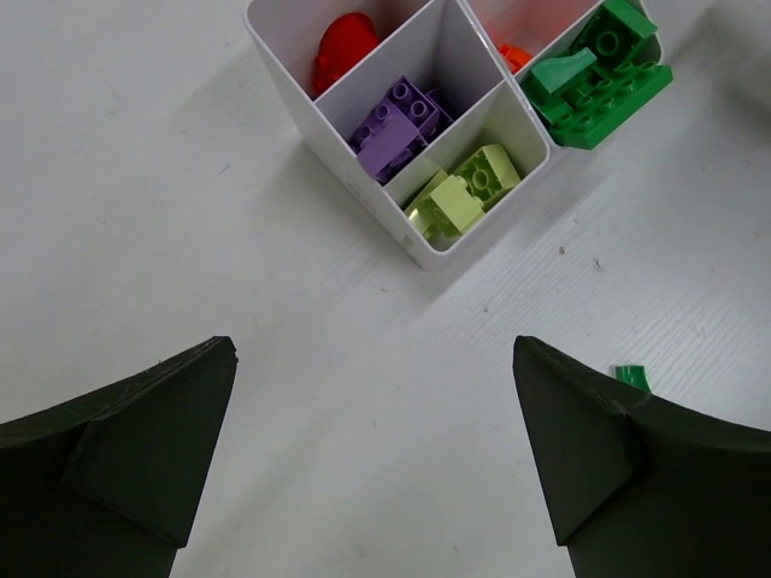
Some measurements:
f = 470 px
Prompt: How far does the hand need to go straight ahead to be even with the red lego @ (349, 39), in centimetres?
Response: approx. 20.0 centimetres

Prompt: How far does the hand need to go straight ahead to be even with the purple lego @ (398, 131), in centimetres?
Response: approx. 12.7 centimetres

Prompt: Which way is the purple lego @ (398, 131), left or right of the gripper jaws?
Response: right

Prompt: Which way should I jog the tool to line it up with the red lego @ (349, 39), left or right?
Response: left

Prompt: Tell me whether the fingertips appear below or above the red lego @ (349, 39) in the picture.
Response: below

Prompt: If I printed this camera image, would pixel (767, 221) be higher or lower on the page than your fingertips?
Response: higher

